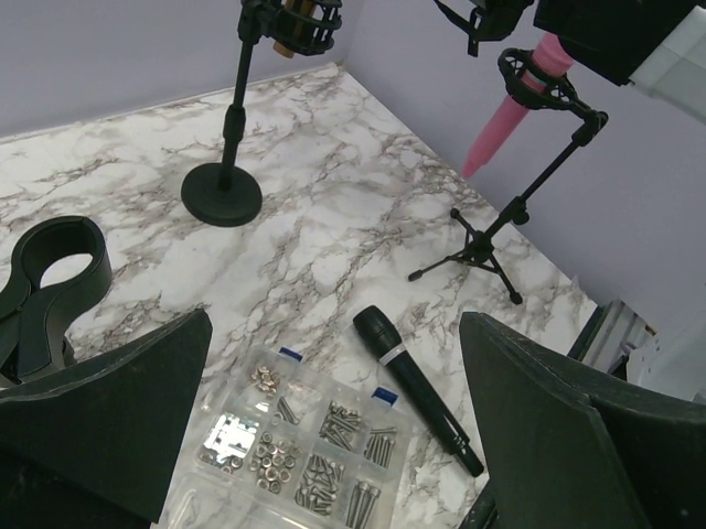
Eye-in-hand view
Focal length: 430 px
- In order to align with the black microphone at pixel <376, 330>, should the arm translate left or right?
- For the black microphone at pixel <376, 330>, it's right.
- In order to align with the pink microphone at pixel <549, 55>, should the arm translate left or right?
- For the pink microphone at pixel <549, 55>, it's right.
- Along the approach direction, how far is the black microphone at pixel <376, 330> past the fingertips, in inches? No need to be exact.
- Close to 8 inches.
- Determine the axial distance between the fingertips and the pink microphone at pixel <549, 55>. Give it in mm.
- 383 millimeters along the approach axis.
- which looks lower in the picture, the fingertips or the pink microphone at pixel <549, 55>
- In the picture, the fingertips appear lower than the pink microphone at pixel <549, 55>.
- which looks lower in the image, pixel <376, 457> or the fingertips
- Pixel <376, 457> is lower in the image.
